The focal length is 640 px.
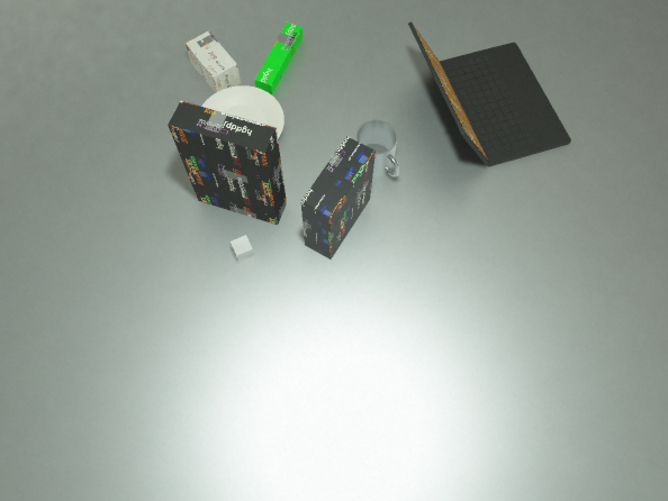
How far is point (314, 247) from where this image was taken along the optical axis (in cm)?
132.1

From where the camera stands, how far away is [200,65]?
1.461 m

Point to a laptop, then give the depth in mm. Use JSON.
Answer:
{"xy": [496, 102], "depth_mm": 1470}

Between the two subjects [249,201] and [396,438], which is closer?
[396,438]

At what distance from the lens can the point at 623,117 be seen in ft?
4.822

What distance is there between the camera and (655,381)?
4.047ft

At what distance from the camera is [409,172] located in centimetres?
141.1

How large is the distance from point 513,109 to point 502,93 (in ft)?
0.161

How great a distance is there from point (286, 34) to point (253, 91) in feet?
0.560

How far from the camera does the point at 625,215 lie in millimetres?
1371

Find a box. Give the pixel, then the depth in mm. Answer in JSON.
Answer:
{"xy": [279, 57], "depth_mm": 1488}

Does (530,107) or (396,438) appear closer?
(396,438)

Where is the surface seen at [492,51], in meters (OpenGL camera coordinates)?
(0.382, 0.482, -1.530)

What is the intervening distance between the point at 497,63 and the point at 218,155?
2.463ft

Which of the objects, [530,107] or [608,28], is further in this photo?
[608,28]

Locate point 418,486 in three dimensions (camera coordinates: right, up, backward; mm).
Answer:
(150, -417, -1160)

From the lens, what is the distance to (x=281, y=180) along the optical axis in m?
1.270

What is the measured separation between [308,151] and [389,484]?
0.709 m

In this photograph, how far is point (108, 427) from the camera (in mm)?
1198

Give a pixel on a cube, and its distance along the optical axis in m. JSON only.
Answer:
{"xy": [242, 248], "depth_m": 1.301}
